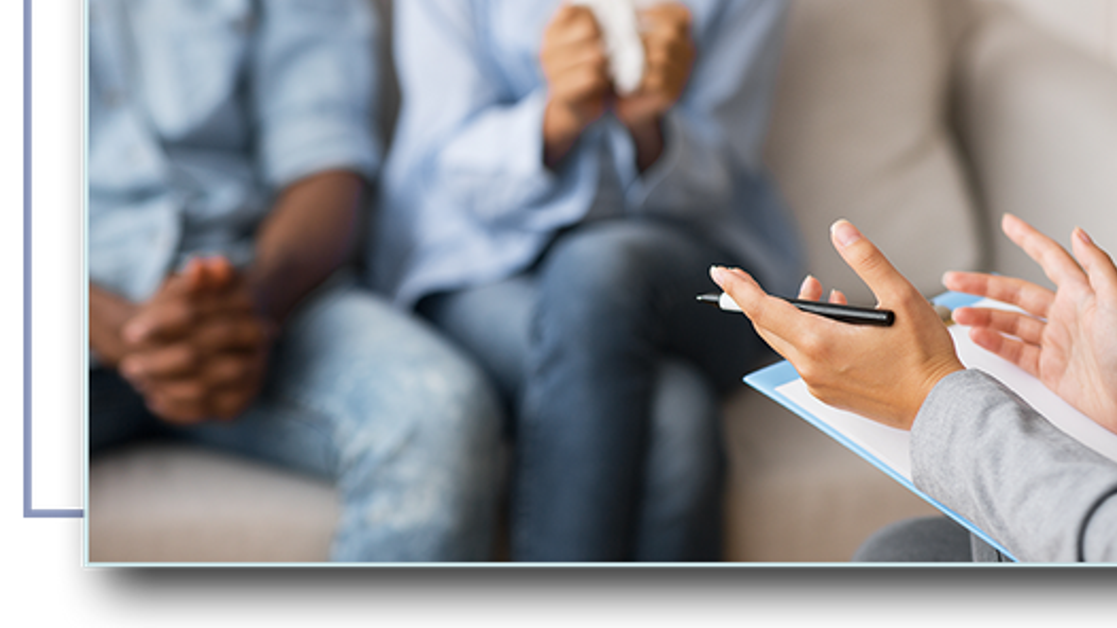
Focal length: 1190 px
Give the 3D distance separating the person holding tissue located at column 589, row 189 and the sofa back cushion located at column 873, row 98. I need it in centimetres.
38.9 cm
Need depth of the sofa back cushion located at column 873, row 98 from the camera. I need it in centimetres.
149.9 cm
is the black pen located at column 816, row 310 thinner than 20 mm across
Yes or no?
yes
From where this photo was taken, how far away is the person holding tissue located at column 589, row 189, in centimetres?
139.3 cm
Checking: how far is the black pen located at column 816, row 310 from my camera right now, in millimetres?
847 mm
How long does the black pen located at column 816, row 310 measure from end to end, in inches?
5.3 in
